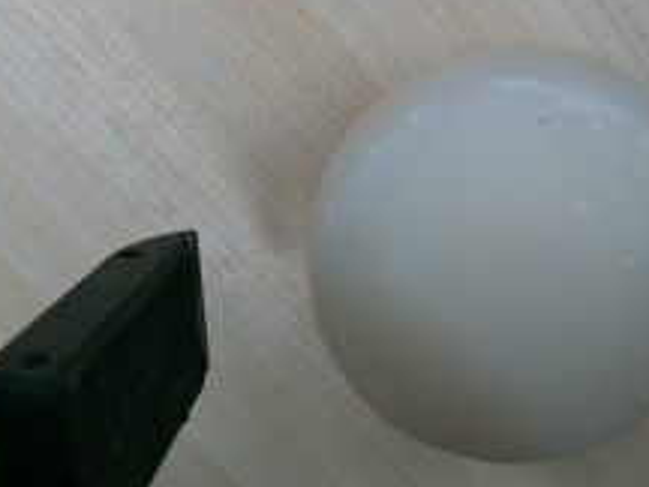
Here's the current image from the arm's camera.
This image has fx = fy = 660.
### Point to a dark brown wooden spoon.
not found

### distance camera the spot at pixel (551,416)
99 mm

